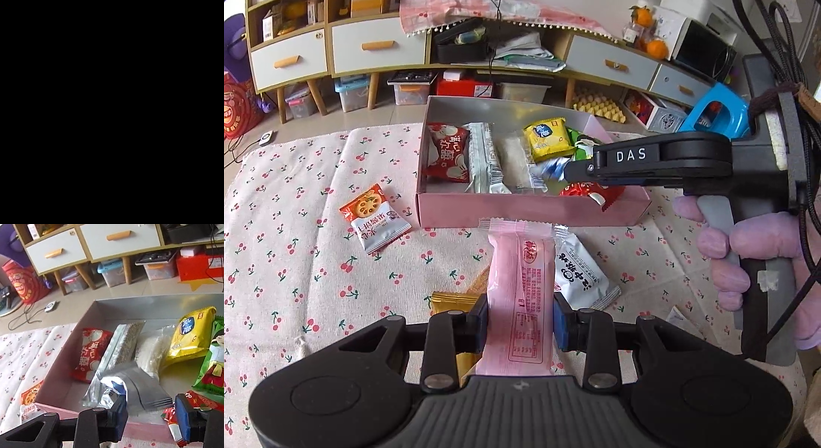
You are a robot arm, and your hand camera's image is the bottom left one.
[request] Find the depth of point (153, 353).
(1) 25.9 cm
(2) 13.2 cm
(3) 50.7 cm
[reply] 1
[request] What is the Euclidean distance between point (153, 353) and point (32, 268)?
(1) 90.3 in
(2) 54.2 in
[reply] 2
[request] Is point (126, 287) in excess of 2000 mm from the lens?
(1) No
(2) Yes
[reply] 1
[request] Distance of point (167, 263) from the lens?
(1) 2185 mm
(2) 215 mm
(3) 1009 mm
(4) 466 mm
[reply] 3
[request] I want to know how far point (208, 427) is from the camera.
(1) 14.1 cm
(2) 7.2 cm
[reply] 2
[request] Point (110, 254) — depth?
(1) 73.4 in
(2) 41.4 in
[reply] 2
